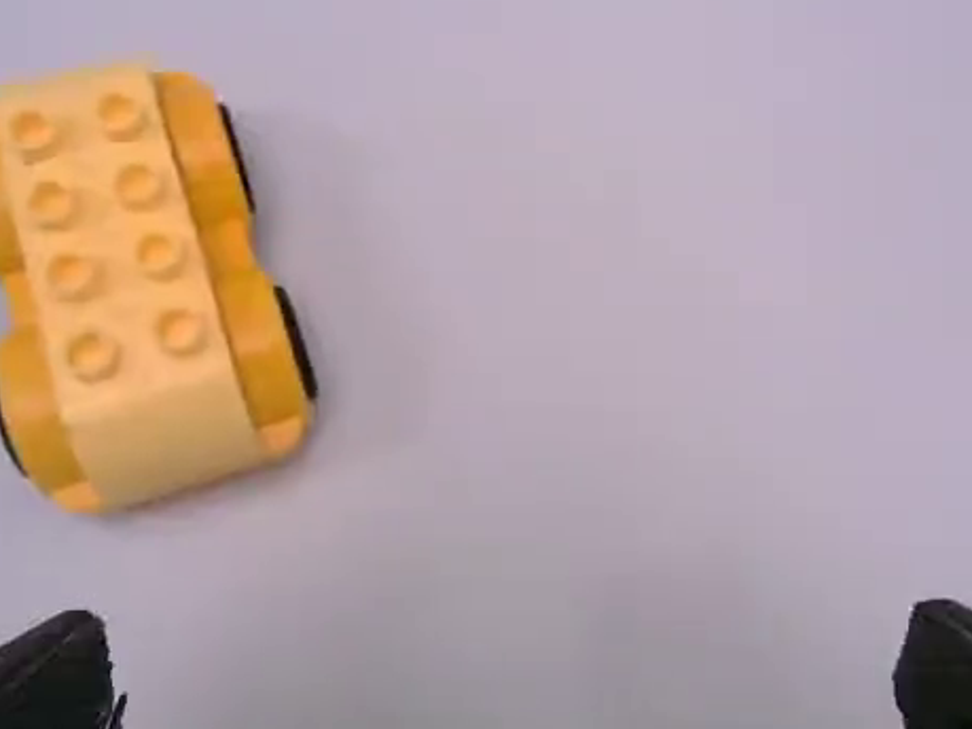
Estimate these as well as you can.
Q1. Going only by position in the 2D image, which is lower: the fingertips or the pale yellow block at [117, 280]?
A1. the fingertips

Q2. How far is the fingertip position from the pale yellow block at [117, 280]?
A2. 11.0 centimeters

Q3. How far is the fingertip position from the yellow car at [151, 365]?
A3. 9.7 centimeters

